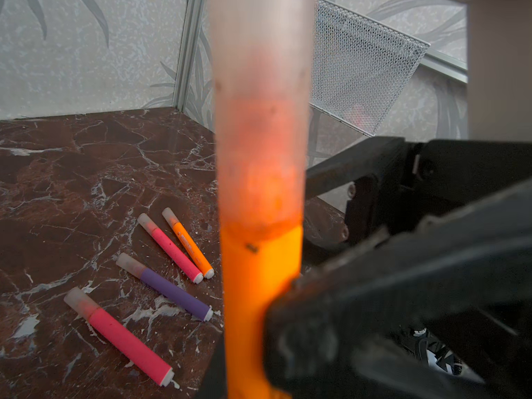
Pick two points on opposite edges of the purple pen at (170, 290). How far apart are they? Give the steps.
Real span ≈ 13.4 cm
Edge pixels: (118, 257), (211, 317)
Span in pixels = √((211 - 118)² + (317 - 257)²) = 111 px
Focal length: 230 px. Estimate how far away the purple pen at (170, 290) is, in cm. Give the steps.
Distance = focal length × real span / span in pixels = 230 × 13.4 / 111 = 27.8 cm
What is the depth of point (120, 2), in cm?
53.3
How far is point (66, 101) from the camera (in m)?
0.526
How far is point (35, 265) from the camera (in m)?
0.260
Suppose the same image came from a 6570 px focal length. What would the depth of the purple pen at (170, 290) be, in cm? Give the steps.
Distance = focal length × real span / span in pixels = 6570 × 13.4 / 111 = 793.1 cm
